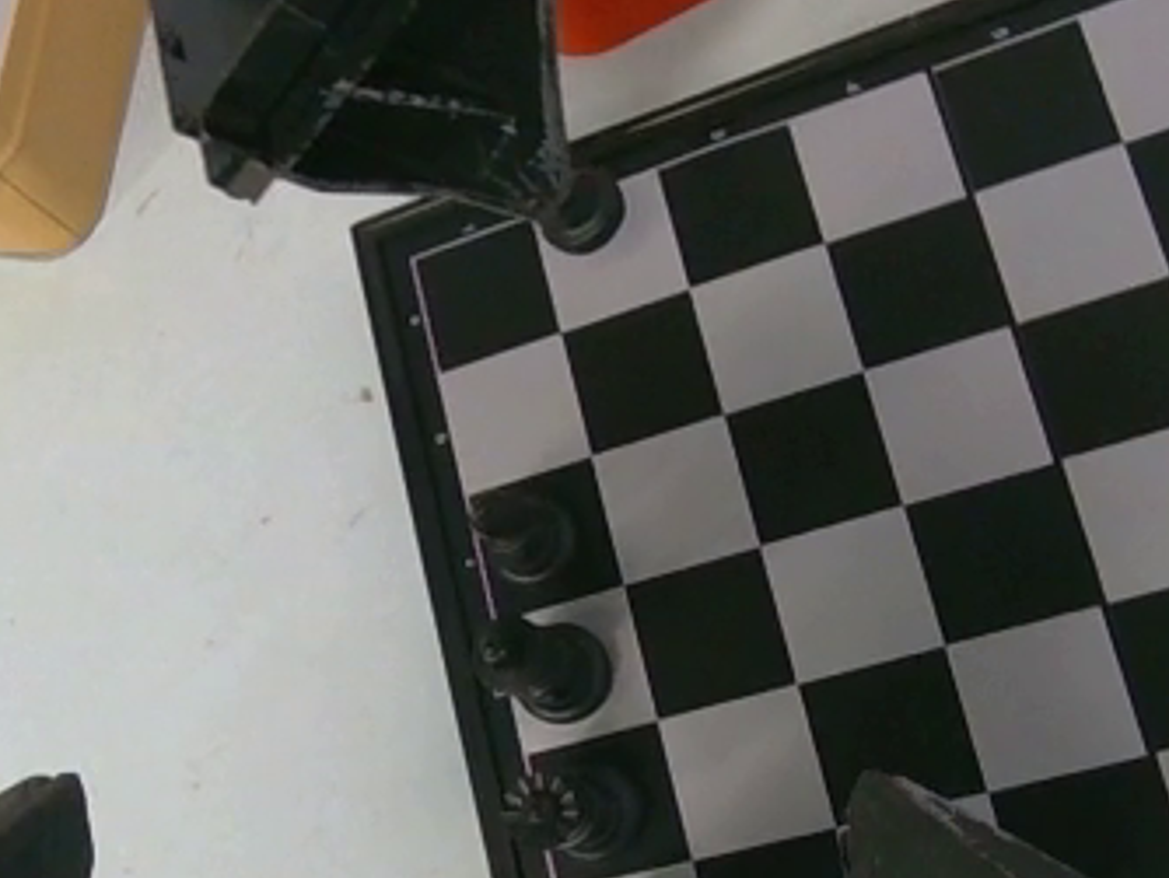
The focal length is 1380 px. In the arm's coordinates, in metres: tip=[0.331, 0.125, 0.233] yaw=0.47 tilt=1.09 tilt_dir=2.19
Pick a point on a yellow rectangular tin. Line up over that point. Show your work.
Yellow rectangular tin: at (22, 134)
Spot straight below the gripper: (697, 856)
Error right in the picture ≈ -0.184 m
Error up in the picture ≈ 0.209 m
Picture right, in the arm's axes = (cos(yaw), sin(yaw)) = (cos(0.47), sin(0.47)) = (0.892, 0.453)
Picture up, in the arm's axes = (-sin(yaw), cos(yaw)) = (-0.453, 0.892)
Move = error right × picture right + error up × picture up = -0.184 × (0.892, 0.453) + 0.209 × (-0.453, 0.892) = (-0.259, 0.103) m
New position = tip + move = (0.331, 0.125) + (-0.259, 0.103) = (0.072, 0.228) m
Length of the move = √((-0.259)² + 0.103²) = 0.279 m
Lined up before moving (within 0.02 m)? 0.279 ≥ 0.02, so no
